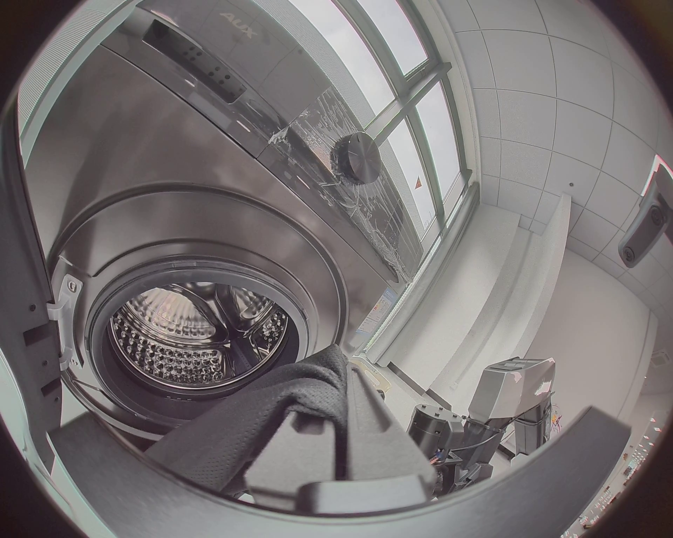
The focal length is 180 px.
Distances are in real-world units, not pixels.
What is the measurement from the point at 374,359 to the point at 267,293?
2.19 meters

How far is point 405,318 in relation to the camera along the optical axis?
6.672ft

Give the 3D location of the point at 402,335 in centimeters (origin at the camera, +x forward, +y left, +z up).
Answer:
(211.5, -83.6, -83.0)

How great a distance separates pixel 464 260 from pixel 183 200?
2693 mm

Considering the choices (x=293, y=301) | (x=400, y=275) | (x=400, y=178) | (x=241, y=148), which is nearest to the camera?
(x=241, y=148)

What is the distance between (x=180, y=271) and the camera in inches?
5.31

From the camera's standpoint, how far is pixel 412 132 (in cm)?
115.0

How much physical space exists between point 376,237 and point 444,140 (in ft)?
6.62

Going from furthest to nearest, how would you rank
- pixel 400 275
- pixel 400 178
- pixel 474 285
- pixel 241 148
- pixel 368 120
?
pixel 474 285 > pixel 400 178 > pixel 368 120 > pixel 400 275 > pixel 241 148

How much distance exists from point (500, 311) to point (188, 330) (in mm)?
2944

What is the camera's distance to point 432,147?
1369 mm

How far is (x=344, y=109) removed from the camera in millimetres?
159

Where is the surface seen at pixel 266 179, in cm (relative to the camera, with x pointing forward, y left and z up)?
(14.8, 6.2, 8.1)

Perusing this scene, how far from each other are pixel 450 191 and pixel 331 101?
2486 millimetres

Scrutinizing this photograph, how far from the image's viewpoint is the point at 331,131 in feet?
0.52

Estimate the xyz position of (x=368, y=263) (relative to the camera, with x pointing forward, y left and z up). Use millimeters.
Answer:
(284, -52, 9)

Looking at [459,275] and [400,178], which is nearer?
[400,178]

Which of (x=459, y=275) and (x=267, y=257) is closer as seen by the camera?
(x=267, y=257)

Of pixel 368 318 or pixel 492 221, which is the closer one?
pixel 368 318

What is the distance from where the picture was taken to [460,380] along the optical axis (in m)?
1.82

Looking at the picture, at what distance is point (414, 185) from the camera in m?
1.50

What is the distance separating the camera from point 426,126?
1.20 meters

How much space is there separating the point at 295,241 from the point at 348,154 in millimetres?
109
